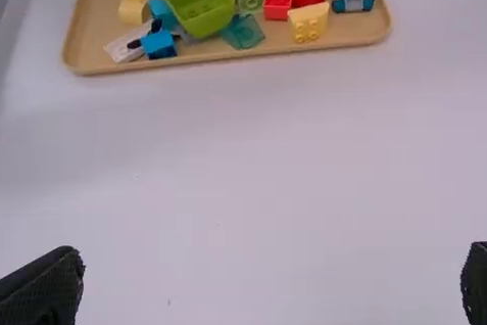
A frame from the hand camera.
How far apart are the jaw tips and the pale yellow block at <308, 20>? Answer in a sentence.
The pale yellow block at <308, 20> sits 37.1 centimeters from the gripper's fingertips.
